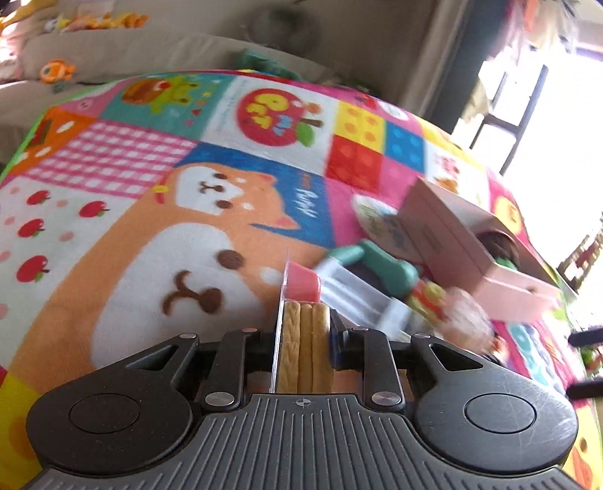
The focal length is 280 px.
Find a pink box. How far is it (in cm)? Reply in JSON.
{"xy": [438, 220], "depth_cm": 30.3}
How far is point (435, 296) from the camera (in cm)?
21.5
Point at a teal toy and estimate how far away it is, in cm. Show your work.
Location: (398, 276)
Edges: (346, 246), (414, 287)
Span in pixels = sqrt((414 - 346)^2 + (287 - 246)^2) = 79 px
True span ≈ 7.0 cm
Distance from the camera = focal length * true span / span in pixels = 280 * 7.0 / 79 = 24.8 cm
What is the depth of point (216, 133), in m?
0.392
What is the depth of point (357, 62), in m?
1.096
